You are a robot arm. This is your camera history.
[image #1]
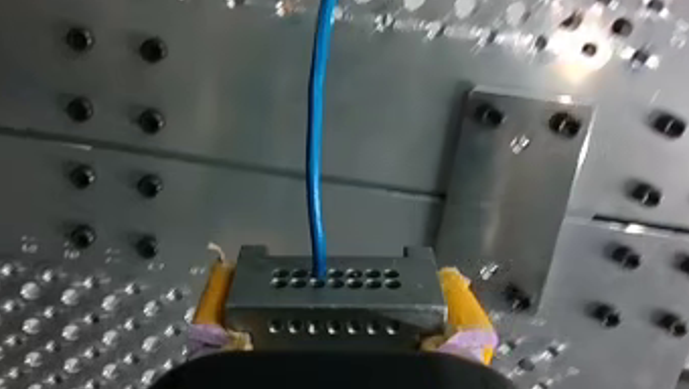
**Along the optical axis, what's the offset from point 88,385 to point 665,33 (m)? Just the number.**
-0.071

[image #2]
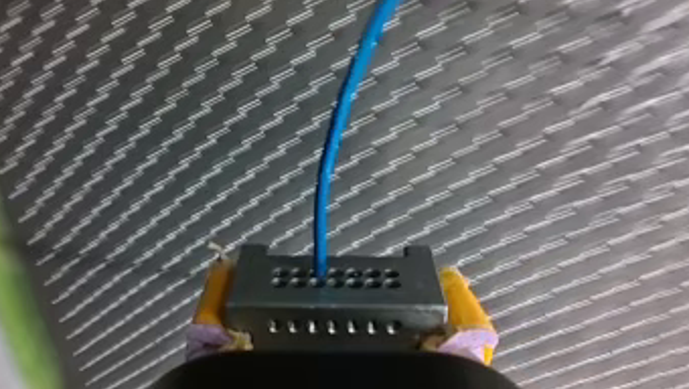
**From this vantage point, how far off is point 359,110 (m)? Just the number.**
0.300

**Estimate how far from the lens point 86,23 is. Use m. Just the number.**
0.306

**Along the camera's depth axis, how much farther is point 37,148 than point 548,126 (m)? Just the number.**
0.083

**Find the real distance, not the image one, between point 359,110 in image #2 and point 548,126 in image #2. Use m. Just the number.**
0.088

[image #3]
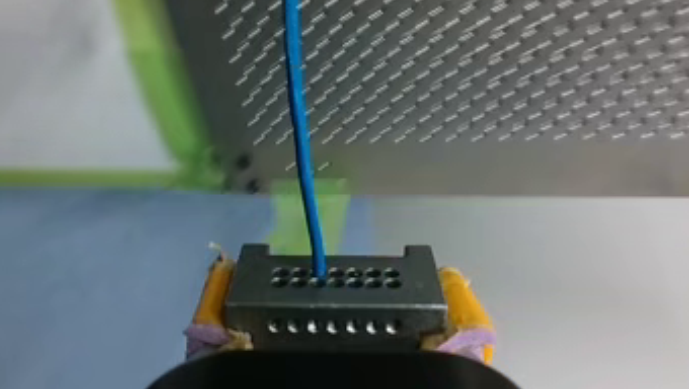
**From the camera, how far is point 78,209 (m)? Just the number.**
0.694

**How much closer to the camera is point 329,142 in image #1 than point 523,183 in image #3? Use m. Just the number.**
0.248

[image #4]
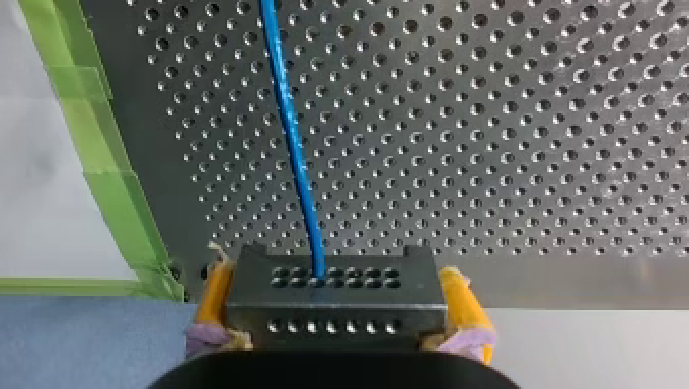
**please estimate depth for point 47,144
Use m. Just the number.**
0.463

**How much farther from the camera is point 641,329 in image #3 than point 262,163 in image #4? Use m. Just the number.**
0.188

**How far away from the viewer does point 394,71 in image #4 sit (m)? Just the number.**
0.388

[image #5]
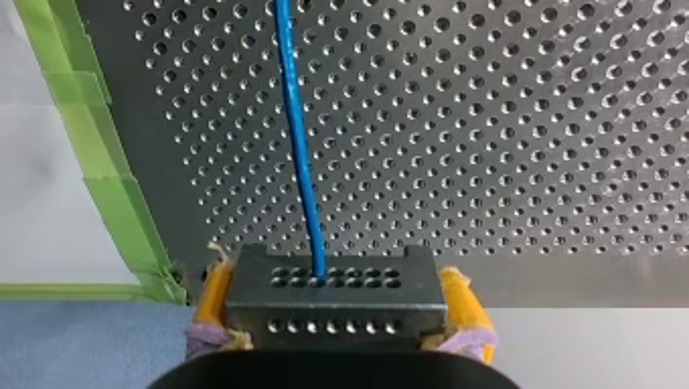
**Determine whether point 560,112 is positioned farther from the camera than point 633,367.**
No.

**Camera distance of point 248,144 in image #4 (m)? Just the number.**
0.439

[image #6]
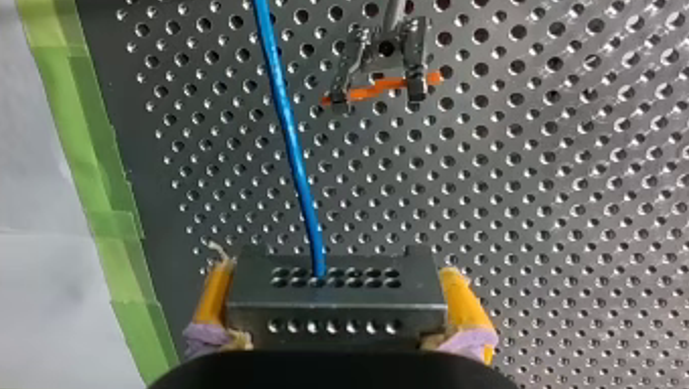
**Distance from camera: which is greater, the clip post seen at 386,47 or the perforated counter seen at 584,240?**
perforated counter

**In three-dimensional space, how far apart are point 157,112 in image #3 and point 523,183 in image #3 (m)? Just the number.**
0.312

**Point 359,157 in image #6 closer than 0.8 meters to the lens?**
Yes.

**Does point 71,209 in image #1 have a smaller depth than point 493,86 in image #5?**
Yes.

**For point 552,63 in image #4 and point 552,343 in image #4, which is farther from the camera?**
point 552,343 in image #4

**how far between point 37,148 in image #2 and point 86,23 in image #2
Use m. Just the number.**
0.101

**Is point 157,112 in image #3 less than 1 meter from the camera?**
Yes.

